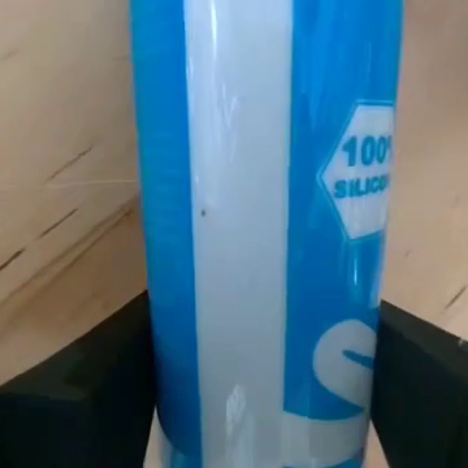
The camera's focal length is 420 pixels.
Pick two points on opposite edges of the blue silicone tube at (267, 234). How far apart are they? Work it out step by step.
True size ~ 4.3 cm
Endpoints: (144, 234), (385, 234)
Size in pixels = 385 - 144 = 241 px
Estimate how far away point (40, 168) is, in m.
0.090
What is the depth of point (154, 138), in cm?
7.2
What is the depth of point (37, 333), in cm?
10.0
